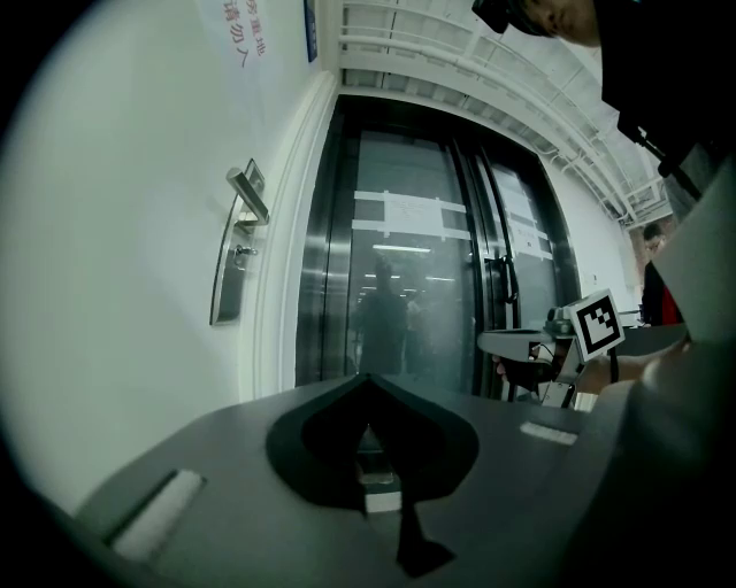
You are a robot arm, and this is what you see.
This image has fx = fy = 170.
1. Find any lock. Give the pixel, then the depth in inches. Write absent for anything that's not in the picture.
(x=239, y=250), 11.0 inches
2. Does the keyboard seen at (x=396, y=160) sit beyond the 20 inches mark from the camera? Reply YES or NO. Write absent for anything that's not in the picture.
absent
